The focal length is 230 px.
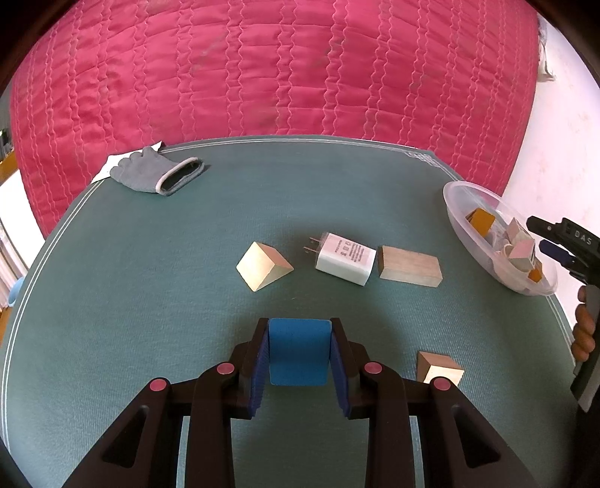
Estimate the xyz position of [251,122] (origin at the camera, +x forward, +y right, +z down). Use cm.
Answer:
(40.2, -10.3, -28.8)

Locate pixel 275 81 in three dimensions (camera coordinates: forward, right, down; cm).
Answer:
(34.8, -5.2, -35.9)

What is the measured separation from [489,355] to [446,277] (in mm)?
89

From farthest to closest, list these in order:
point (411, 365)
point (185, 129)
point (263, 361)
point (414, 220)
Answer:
point (185, 129)
point (414, 220)
point (411, 365)
point (263, 361)

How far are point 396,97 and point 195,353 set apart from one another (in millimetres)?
585

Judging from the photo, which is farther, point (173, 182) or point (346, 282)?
point (173, 182)

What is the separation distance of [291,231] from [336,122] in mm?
356

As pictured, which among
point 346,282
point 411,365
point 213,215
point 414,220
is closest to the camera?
point 411,365

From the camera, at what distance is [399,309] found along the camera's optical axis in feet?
0.561

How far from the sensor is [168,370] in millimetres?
124

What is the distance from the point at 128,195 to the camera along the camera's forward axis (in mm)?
257

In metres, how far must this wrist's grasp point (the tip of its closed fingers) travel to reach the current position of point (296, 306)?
0.038

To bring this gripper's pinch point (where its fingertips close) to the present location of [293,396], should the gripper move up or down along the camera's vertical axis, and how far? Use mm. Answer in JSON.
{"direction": "down", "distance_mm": 46}

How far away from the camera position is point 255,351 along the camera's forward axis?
87 millimetres

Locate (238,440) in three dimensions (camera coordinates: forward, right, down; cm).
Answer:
(10.2, -3.6, 10.2)

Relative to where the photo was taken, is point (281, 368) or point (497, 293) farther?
point (497, 293)

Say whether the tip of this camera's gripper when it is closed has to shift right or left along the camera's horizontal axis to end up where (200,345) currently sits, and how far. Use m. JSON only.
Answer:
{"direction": "left", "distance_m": 0.068}

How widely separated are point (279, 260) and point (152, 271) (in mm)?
117

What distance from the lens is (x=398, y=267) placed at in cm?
18.3

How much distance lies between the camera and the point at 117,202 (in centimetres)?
24.6

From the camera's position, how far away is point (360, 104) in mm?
405

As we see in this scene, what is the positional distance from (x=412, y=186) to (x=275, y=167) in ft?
0.704

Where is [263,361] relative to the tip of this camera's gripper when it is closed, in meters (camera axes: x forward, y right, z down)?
(-0.037, -0.016, 0.007)

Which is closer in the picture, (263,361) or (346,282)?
(263,361)

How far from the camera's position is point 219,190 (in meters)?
0.266

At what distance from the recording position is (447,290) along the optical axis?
0.613ft

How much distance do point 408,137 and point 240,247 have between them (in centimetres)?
51.3
